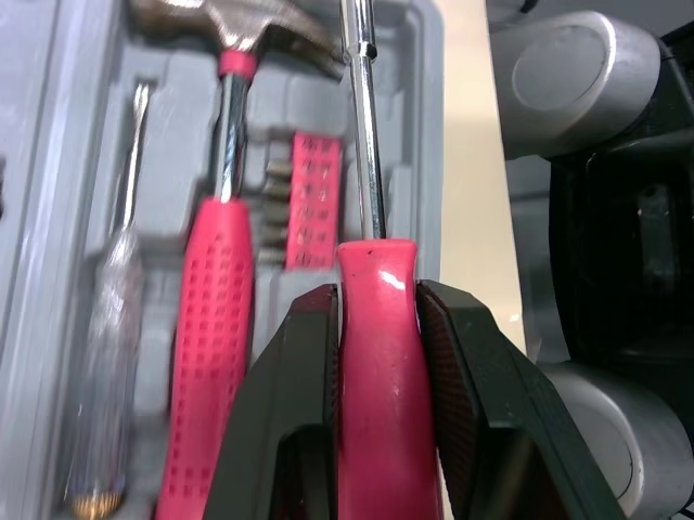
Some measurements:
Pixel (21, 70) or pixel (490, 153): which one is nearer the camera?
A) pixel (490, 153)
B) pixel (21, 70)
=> B) pixel (21, 70)
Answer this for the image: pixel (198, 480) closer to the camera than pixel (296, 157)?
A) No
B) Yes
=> B) Yes
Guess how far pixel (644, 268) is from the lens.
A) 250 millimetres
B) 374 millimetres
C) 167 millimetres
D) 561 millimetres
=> A) 250 millimetres
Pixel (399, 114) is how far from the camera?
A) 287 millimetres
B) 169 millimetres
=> B) 169 millimetres
